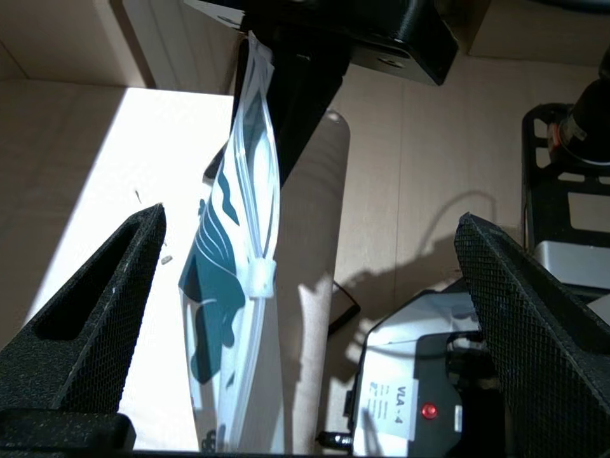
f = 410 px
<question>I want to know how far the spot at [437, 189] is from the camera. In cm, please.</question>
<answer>123 centimeters</answer>
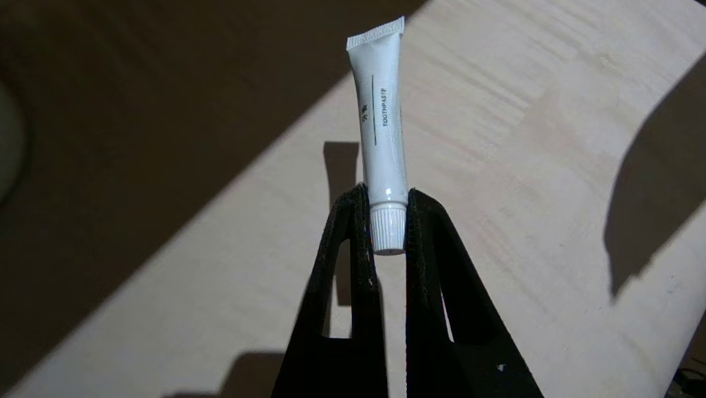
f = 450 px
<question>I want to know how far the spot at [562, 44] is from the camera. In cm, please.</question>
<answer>26 centimeters</answer>
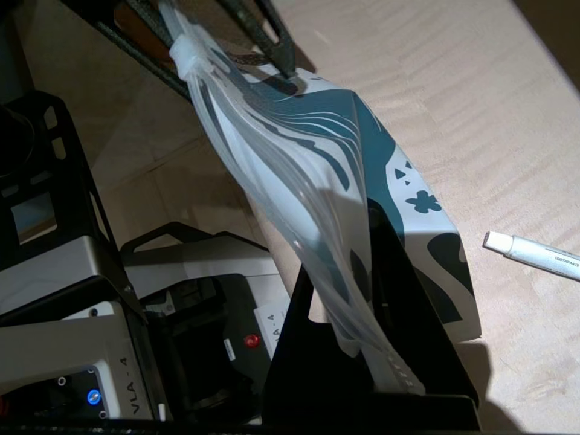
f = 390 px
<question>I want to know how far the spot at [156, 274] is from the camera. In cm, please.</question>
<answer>84 centimeters</answer>
